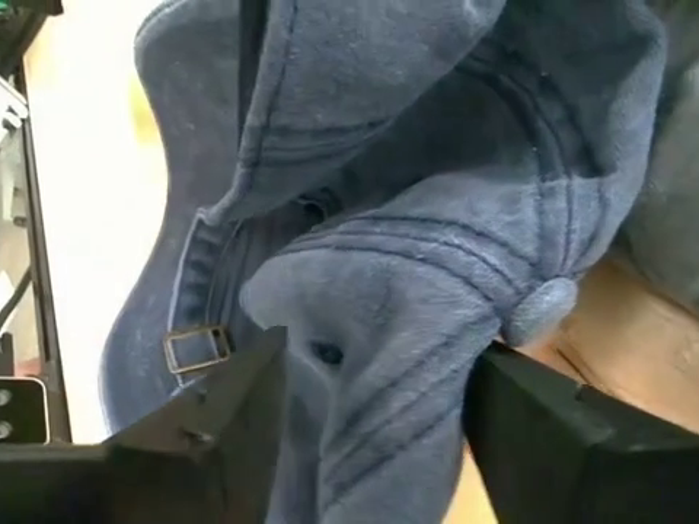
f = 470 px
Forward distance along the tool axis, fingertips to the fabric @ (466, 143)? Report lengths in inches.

roughly 0.4 inches

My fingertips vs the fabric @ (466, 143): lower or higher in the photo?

lower

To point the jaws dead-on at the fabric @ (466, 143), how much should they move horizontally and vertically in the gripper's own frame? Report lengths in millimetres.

19 millimetres right, 44 millimetres up

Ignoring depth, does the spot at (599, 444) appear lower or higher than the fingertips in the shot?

lower

